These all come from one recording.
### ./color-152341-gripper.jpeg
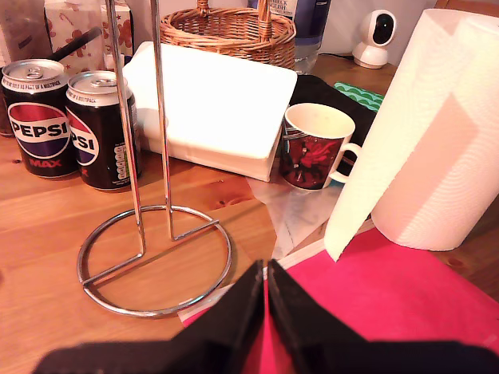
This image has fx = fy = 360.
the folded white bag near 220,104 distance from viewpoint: 42.7 cm
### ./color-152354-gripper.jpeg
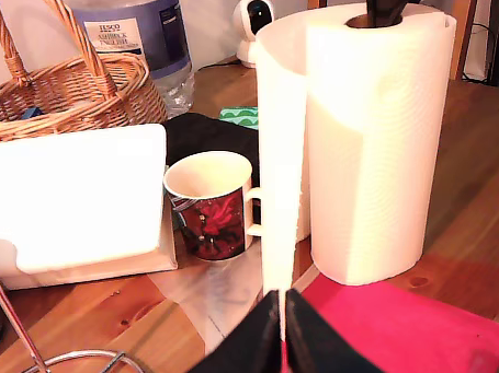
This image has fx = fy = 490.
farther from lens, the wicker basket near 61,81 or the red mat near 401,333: the wicker basket
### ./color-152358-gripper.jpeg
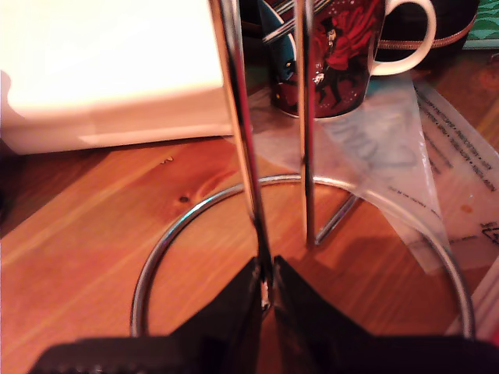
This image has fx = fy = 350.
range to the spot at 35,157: 24.3 cm
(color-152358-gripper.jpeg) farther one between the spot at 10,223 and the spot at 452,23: the spot at 452,23
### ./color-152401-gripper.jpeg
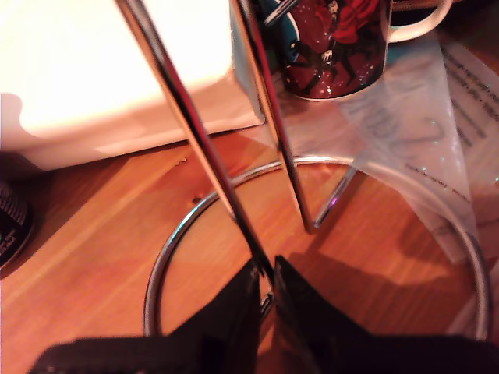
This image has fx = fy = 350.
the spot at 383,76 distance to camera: 22.7 cm
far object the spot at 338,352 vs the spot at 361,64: the spot at 361,64
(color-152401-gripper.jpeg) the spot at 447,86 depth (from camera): 20.3 cm
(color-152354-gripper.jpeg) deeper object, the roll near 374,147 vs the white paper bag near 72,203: the white paper bag
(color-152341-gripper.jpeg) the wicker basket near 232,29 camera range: 64.6 cm
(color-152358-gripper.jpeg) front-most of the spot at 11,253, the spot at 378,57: the spot at 11,253
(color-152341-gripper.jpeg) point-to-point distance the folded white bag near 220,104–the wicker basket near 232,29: 28.4 cm
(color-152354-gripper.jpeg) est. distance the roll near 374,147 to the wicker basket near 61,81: 47.6 cm
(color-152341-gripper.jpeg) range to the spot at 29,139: 37.0 cm
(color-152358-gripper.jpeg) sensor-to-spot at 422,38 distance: 24.5 cm
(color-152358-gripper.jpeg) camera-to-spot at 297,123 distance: 23.8 cm
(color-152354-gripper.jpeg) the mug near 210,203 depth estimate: 43.0 cm
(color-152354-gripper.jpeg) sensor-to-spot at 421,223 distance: 41.8 cm
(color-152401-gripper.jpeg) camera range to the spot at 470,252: 13.5 cm
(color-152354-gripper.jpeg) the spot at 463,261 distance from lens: 43.5 cm
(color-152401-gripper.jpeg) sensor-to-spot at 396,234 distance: 14.9 cm
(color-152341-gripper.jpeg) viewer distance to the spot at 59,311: 28.3 cm
